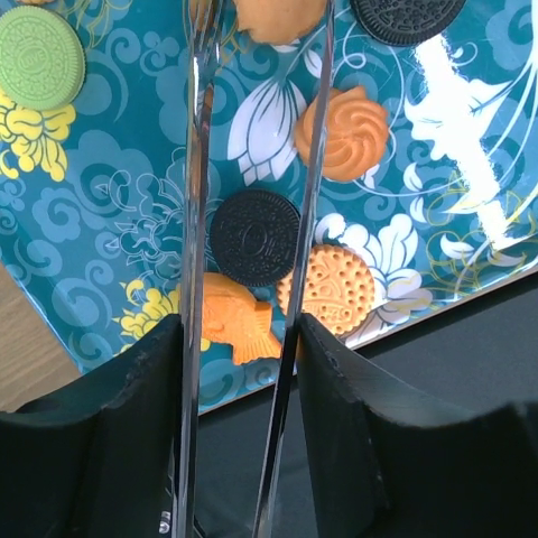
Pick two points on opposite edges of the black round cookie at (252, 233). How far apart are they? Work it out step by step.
Real size ≈ 4.5 cm
Opposite edges: (246, 285), (259, 189)
Size in the image = √((259 − 246)² + (285 − 189)²) = 97 px
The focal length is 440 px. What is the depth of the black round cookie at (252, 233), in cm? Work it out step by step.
Distance from the camera = focal length × real size ÷ size in the image = 440 × 4.5 ÷ 97 = 20.4 cm
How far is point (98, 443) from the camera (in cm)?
6.4
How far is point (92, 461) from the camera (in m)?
0.06
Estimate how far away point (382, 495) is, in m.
0.06
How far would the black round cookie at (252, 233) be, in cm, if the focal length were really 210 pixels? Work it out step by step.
Distance from the camera = focal length × real size ÷ size in the image = 210 × 4.5 ÷ 97 = 9.7 cm
